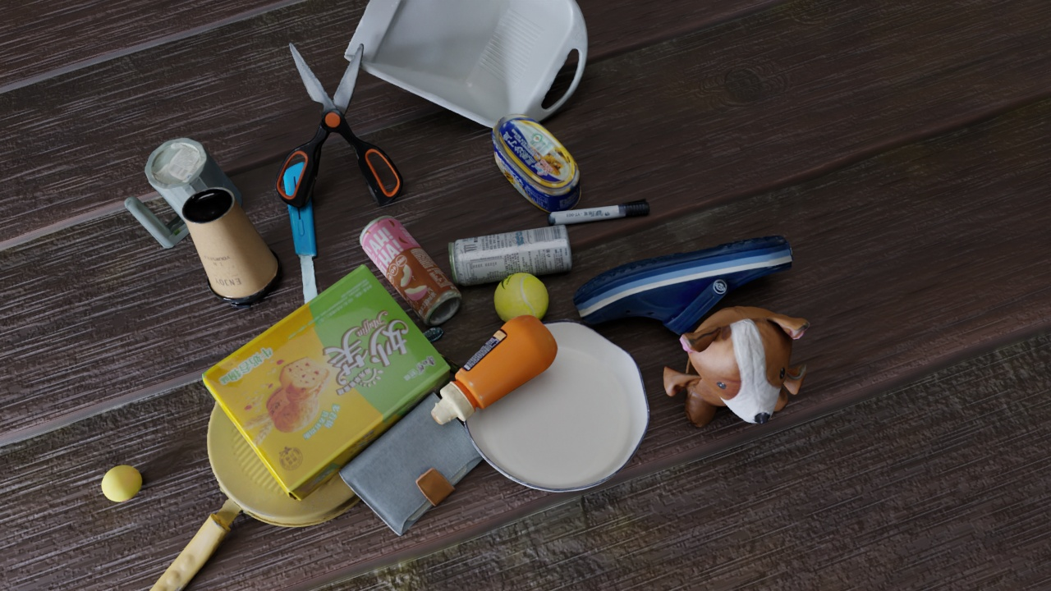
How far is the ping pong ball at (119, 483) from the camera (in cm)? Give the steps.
Edges: (100, 483), (142, 483)
Real size across the view: about 4.7 cm
Size in the image = 142 - 100 = 42 px
Focal length: about 750 px
Distance = focal length * real size / size in the image = 750 * 4.7 / 42 = 83.9 cm
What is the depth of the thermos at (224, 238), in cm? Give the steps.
Edges: (210, 188), (254, 301)
Real size across the view: about 14.8 cm
Size in the image = sqrt((254 - 210)^2 + (301 - 188)^2) = 121 px
Distance = focal length * real size / size in the image = 750 * 14.8 / 121 = 91.7 cm
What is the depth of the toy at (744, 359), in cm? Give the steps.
Edges: (663, 370), (804, 370)
Real size across the view: about 14.4 cm
Size in the image = 804 - 663 = 141 px
Distance = focal length * real size / size in the image = 750 * 14.4 / 141 = 76.6 cm
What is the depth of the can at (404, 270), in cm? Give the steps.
Edges: (369, 222), (451, 317)
Real size across the view: about 15.5 cm
Size in the image = sqrt((451 - 369)^2 + (317 - 222)^2) = 125 px
Distance = focal length * real size / size in the image = 750 * 15.5 / 125 = 93.0 cm
